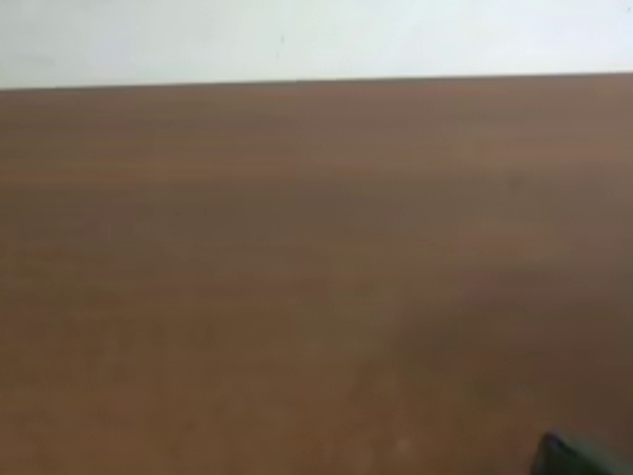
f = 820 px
What distance separates the spot at (x=365, y=378) from the camera? Spell it out.
Thirty-seven centimetres
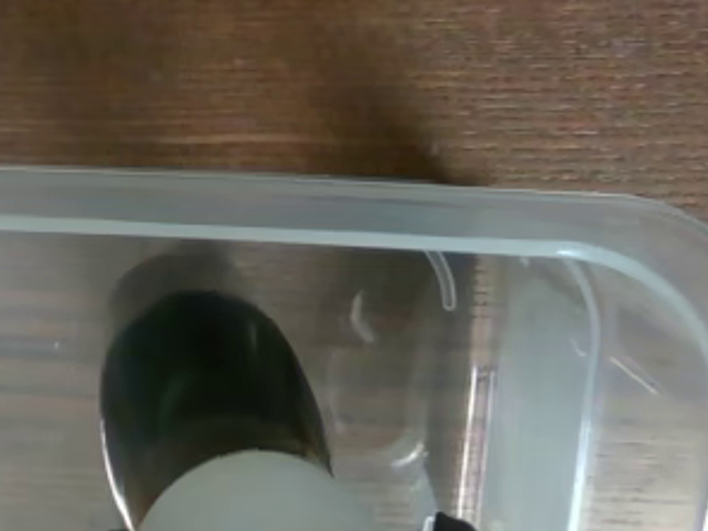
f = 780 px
What distance separates the container near (x=618, y=338) from the camera? Spell it out.
Nineteen centimetres
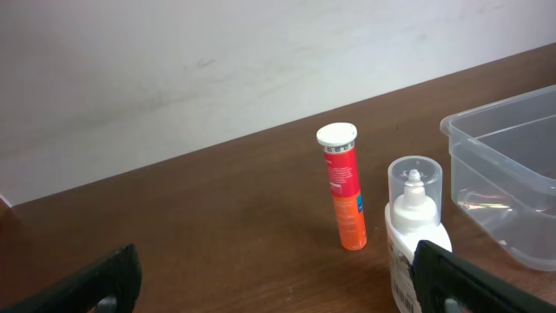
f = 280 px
What distance separates the tube near (x=341, y=185) from the camera? Spell it out.
Twenty-five centimetres
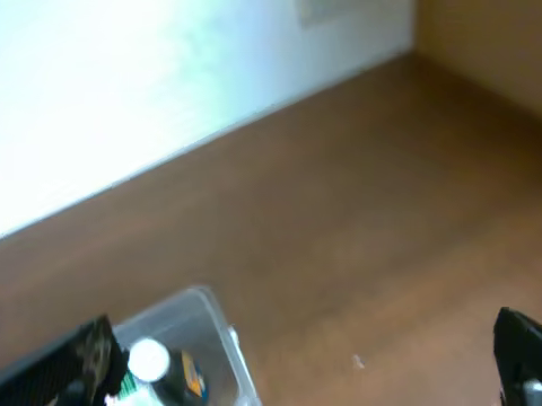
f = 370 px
What distance separates the dark bottle near (x=148, y=361) from the camera? Spell it out.
Thirty-one centimetres
